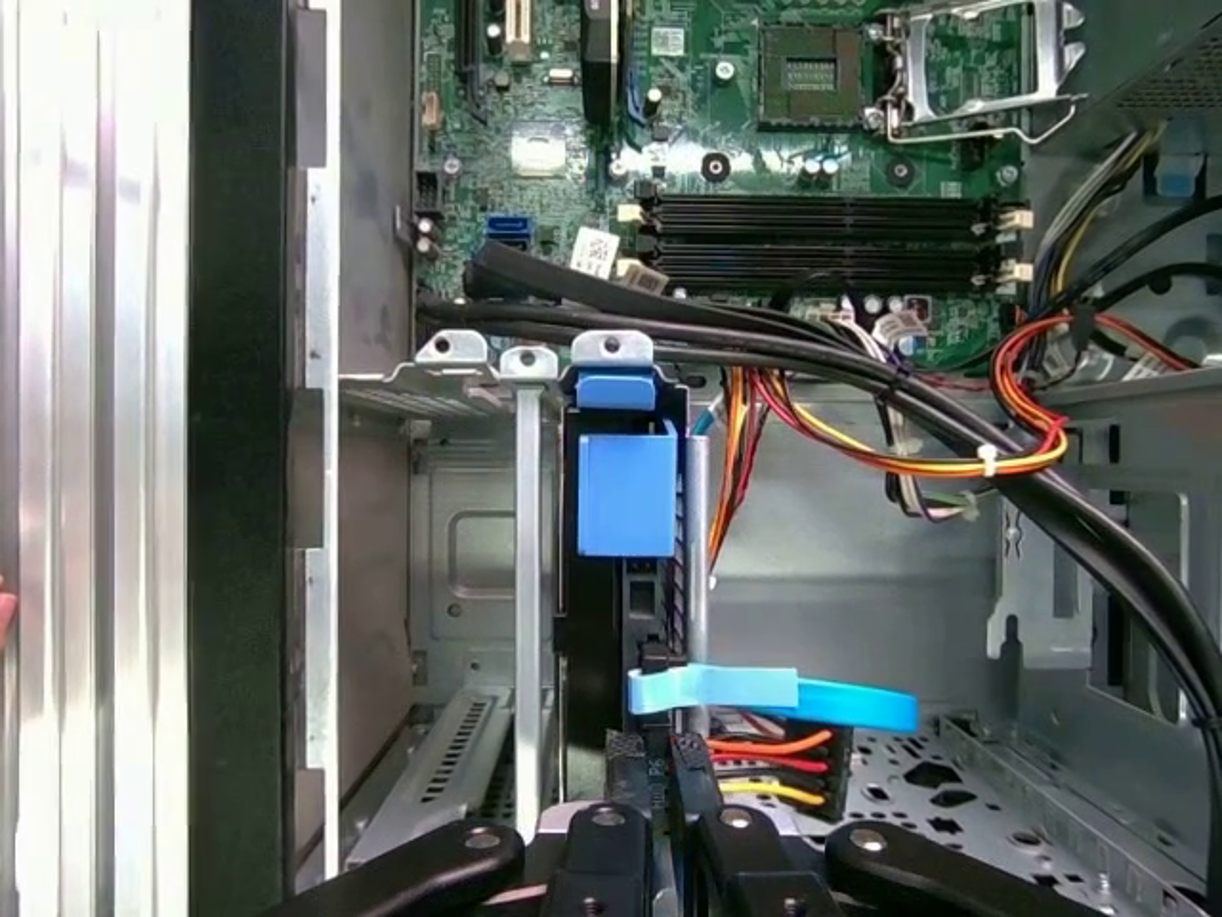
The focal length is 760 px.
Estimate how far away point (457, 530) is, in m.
0.32
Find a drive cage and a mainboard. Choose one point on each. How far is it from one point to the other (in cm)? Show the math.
Drive cage: pixel (531, 574), depth ≈ 16.6 cm
Mainboard: pixel (764, 115), depth ≈ 30.0 cm
Offset across the image ≈ 18.2 cm
Depth offset = 30.0 - 16.6 = 13.4 cm
Total distance = √(offset across the image² + depth offset²) = √(18.2² + 13.4²) = 22.6 cm
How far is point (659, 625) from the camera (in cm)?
16.6
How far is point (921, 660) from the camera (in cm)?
32.0
